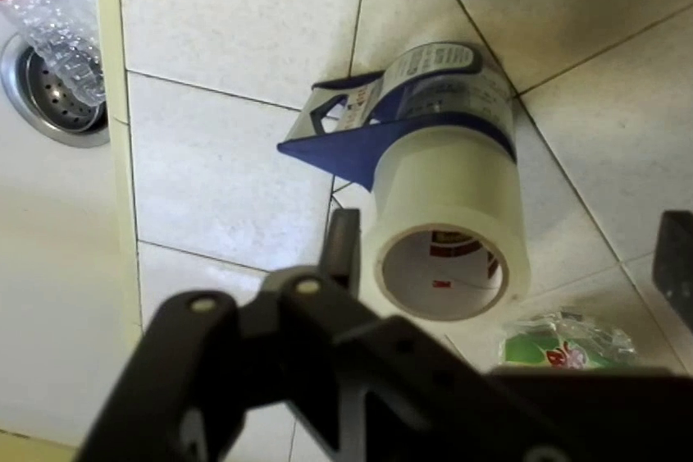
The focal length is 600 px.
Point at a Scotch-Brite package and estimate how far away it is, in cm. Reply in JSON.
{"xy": [558, 340], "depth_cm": 32.1}
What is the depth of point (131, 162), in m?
0.33
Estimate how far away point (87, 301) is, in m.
0.58
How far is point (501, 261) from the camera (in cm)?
18.9
